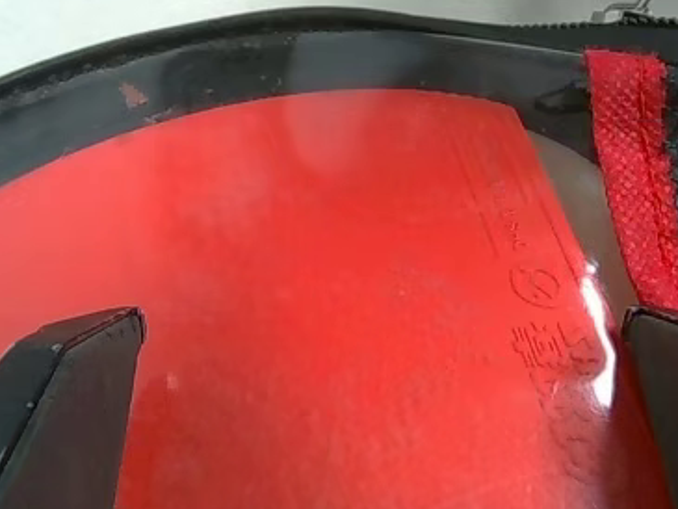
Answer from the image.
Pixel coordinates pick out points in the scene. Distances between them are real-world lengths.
What distance separates pixel column 340, row 52 from pixel column 643, row 246?

It's about 5.9 centimeters.

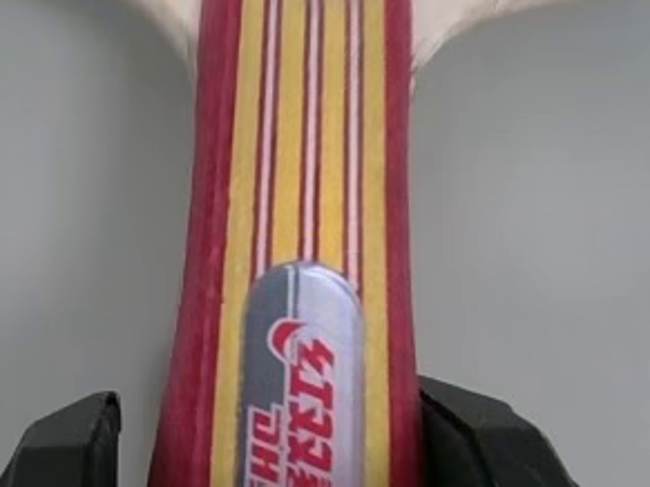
What distance separates pixel column 208, row 278 from pixel column 329, row 255?

It's about 1.2 centimeters.

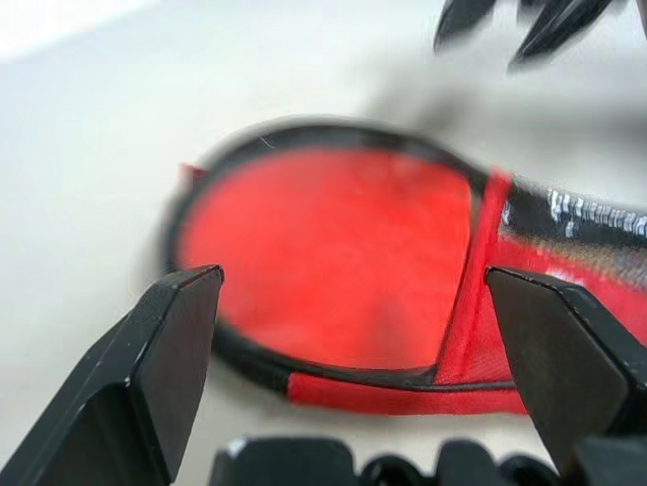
What distance separates pixel column 389, row 214 from pixel column 332, row 299?

It's about 6.3 centimeters.

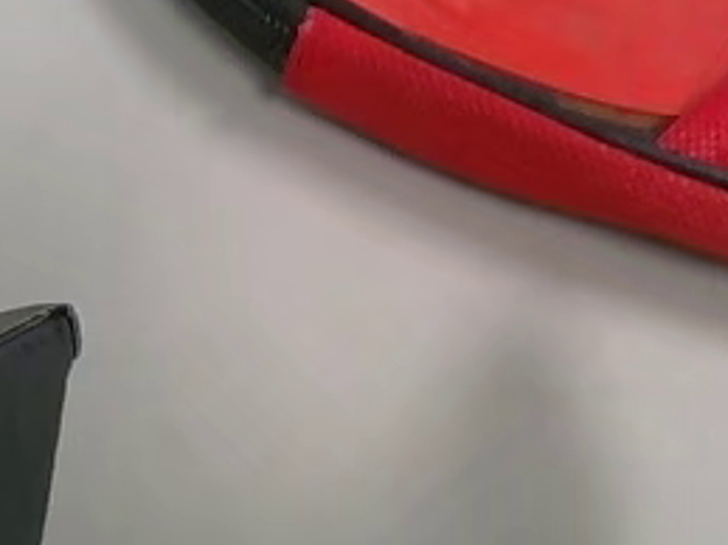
What distance separates pixel column 282, row 456 from pixel column 636, row 203?

It's about 5.9 centimeters.

